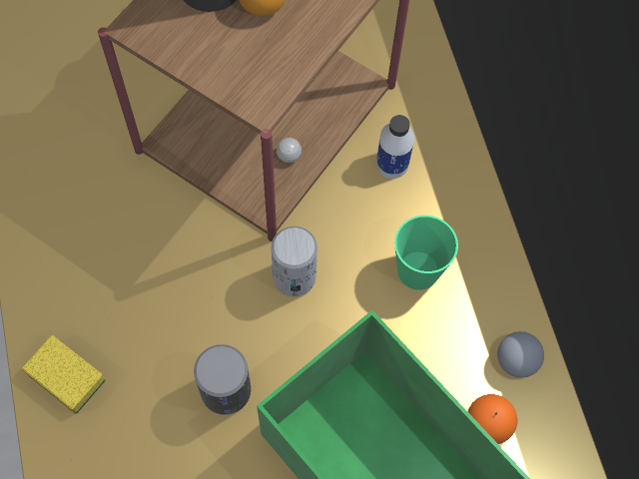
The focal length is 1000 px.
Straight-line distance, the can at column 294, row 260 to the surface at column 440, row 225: 0.2 meters.
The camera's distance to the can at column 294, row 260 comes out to 1.4 meters.
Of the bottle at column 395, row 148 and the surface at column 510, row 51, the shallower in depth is the bottle at column 395, row 148.
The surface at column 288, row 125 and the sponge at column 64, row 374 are 0.5 meters apart.
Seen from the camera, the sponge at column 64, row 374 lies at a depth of 1.4 meters.
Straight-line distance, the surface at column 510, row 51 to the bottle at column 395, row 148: 0.4 meters.
